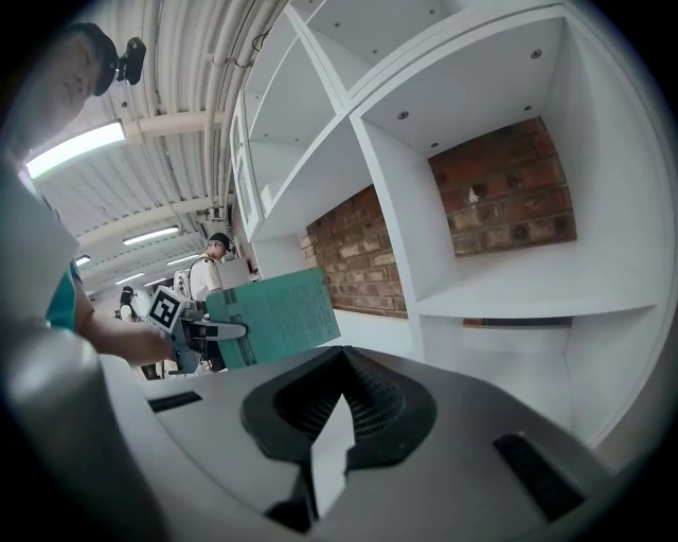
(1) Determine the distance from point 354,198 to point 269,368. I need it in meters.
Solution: The distance is about 0.601 meters.
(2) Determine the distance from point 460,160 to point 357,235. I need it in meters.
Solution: The distance is about 0.418 meters.
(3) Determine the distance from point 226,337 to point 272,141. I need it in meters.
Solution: The distance is about 0.658 meters.
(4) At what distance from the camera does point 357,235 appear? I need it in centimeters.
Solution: Somewhere near 61.7 centimeters.
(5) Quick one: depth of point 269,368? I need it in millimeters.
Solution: I'd estimate 71 millimeters.
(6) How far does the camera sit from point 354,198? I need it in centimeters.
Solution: I'd say 57.1 centimeters.
